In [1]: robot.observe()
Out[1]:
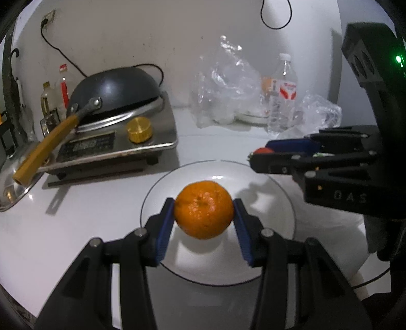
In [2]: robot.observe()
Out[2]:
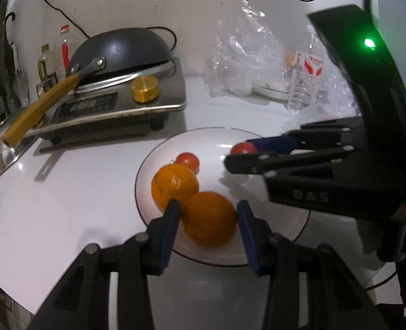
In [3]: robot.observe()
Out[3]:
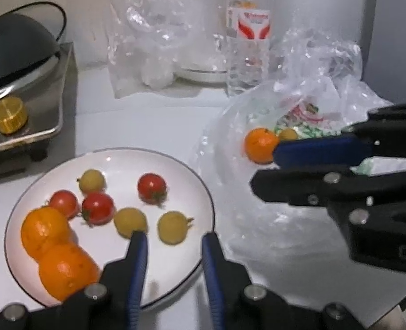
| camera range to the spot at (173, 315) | 6.7 inches. |
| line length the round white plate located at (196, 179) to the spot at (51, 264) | 5.5 inches. |
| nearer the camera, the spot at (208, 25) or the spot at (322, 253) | The spot at (322, 253). |
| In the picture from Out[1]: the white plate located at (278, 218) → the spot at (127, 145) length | 9.1 inches. |
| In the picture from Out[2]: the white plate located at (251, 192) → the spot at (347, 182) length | 5.1 inches. |
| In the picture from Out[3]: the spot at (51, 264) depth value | 5.6 inches. |
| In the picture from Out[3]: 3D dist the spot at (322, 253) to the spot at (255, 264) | 2.3 inches. |
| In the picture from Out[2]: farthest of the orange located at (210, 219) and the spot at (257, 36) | The spot at (257, 36). |
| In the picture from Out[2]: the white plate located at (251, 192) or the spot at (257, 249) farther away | The white plate located at (251, 192). |
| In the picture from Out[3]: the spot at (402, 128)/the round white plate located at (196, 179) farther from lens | The round white plate located at (196, 179). |
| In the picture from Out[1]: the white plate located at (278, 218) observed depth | 6.6 inches. |
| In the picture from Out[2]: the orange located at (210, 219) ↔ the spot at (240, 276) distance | 2.6 inches. |
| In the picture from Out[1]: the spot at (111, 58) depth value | 17.1 inches. |
